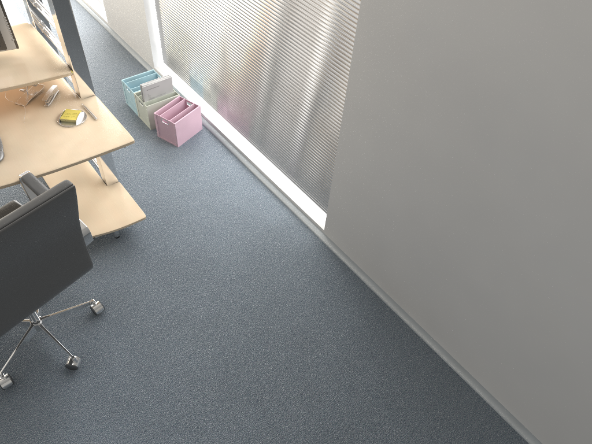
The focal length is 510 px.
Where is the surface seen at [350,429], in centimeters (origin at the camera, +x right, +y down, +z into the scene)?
(24, 91, 225)

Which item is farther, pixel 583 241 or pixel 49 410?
pixel 49 410

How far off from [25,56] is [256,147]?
1380 millimetres

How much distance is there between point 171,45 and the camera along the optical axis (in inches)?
144

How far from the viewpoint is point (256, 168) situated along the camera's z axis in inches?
129

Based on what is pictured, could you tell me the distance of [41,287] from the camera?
1942 millimetres

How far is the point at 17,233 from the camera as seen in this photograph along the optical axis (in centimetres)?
161

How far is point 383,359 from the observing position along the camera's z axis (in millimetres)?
2485

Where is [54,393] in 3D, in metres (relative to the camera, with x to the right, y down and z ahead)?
(-1.07, 0.76, 2.28)

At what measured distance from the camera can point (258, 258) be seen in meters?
2.84

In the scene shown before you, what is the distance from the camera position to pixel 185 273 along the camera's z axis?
9.00ft

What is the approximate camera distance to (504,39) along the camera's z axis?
60.6 inches

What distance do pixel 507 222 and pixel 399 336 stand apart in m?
0.96

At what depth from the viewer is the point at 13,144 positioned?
226cm

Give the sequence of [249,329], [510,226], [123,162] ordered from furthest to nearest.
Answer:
[123,162] → [249,329] → [510,226]

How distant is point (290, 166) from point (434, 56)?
1.40 meters

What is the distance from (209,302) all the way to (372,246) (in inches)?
34.7

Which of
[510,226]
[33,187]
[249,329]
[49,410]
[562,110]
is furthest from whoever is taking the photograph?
[249,329]

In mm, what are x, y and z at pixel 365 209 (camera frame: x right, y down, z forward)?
(340, -61, 2519)

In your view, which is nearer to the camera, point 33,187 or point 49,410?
point 33,187

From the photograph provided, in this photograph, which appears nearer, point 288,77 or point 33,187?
point 33,187

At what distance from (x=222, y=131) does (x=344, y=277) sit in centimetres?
136

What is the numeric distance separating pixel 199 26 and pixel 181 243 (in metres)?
1.37
